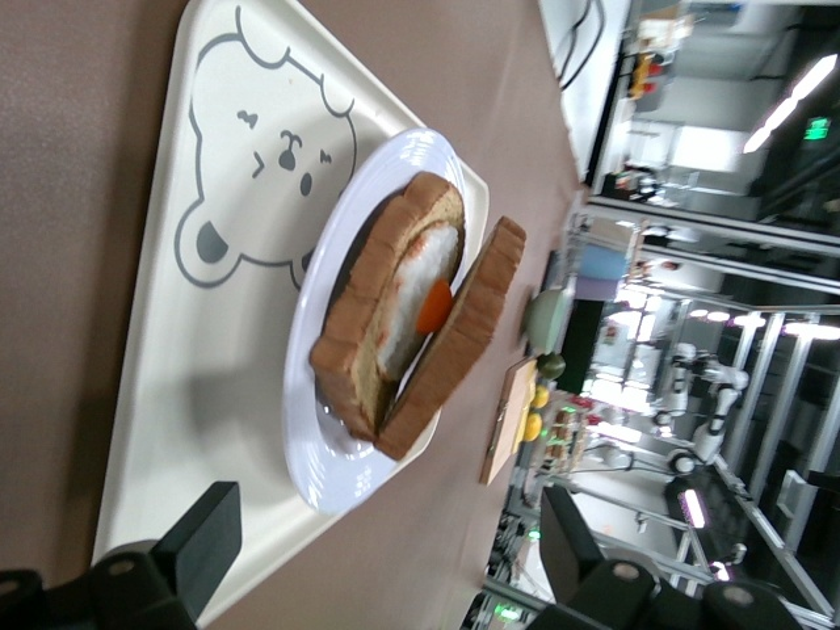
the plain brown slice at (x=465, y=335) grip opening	2.2 cm.
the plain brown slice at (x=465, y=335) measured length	14.3 cm.
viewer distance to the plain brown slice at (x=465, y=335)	24.1 cm.
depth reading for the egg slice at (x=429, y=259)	26.6 cm.
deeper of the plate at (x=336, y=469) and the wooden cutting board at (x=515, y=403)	The wooden cutting board.
